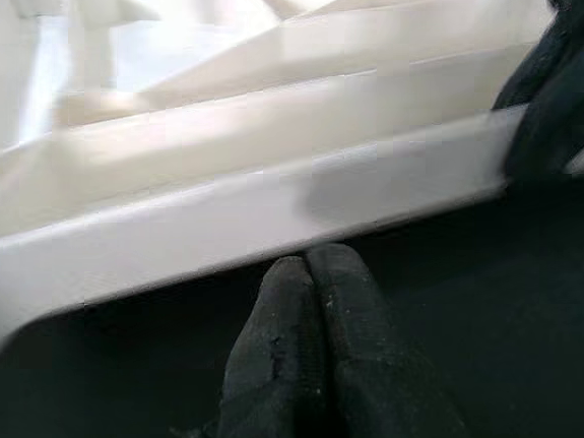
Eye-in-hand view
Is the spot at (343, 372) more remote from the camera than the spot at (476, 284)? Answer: No
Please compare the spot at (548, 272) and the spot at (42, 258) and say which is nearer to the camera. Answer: The spot at (42, 258)
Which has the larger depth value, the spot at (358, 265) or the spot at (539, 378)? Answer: The spot at (539, 378)
